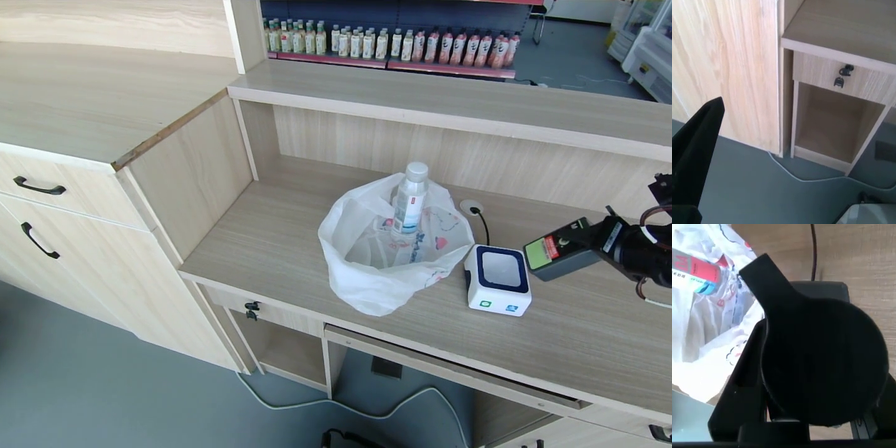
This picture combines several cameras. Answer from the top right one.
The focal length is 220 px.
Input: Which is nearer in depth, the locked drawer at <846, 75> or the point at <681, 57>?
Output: locked drawer at <846, 75>
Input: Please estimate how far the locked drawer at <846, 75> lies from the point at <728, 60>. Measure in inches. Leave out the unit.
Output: 13.6
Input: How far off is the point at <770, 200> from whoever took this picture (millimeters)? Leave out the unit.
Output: 999
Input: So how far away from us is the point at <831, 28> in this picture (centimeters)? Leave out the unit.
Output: 57.3
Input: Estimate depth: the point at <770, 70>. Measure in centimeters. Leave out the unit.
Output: 64.2
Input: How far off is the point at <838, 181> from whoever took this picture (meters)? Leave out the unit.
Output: 1.049
